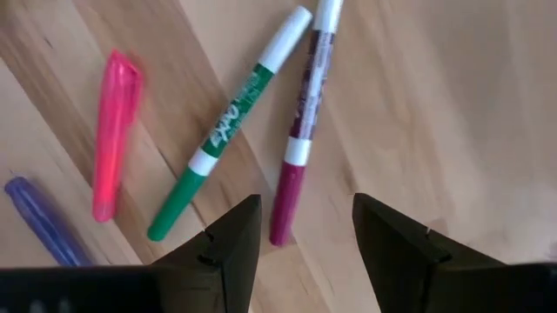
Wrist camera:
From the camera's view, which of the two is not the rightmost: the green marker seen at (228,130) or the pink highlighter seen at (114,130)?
the pink highlighter
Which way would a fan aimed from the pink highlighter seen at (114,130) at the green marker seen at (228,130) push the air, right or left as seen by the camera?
right
